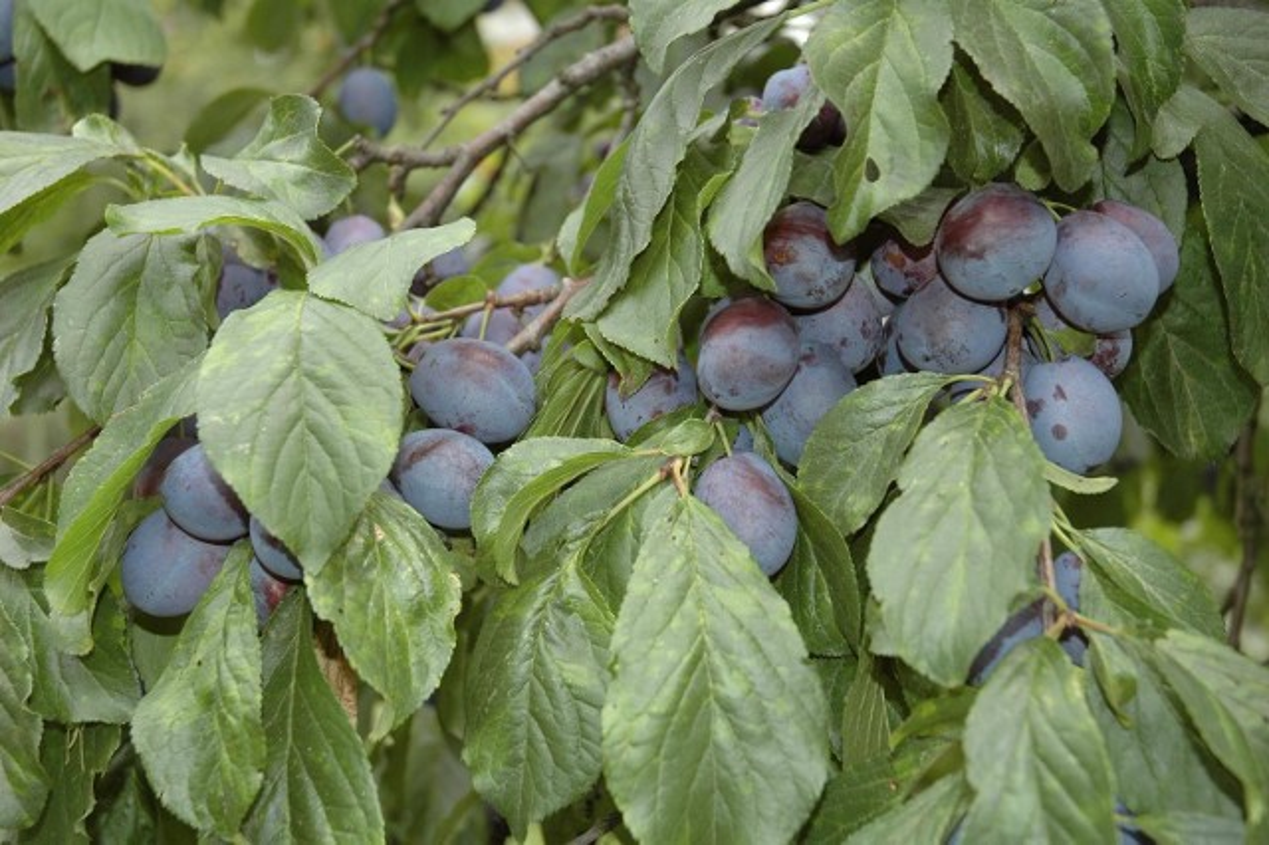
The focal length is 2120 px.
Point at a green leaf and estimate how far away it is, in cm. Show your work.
Pixel: (661, 159)
Opposite edges: (577, 318), (776, 16)
Apparent span = √((776 − 577)² + (318 − 16)²) = 362 px
Real span ≈ 11.2 cm
Depth = focal length × real span / apparent span = 2120 × 11.2 / 362 = 65.6 cm
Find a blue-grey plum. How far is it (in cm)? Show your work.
Pixel: (752, 506)
Opposite edges: (720, 459), (788, 560)
Apparent span = √((788 − 720)² + (560 − 459)²) = 122 px
Real span ≈ 3.6 cm
Depth = focal length × real span / apparent span = 2120 × 3.6 / 122 = 62.6 cm
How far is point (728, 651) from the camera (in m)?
0.579
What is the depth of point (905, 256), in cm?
66.8
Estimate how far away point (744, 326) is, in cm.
64.8
